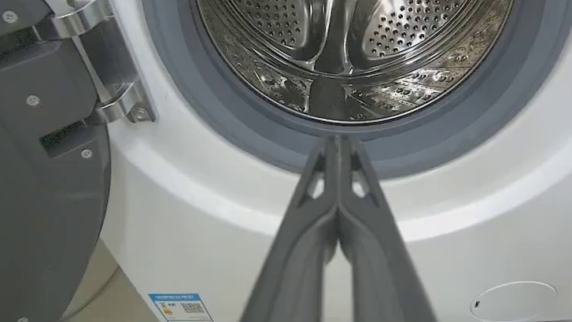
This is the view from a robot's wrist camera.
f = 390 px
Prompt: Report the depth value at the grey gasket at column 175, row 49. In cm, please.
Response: Around 33 cm

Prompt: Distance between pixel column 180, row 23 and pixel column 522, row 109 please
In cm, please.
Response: Around 31 cm

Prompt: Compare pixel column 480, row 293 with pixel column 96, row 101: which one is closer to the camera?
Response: Pixel column 96, row 101

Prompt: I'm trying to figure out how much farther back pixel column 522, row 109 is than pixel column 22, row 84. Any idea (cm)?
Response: Around 4 cm

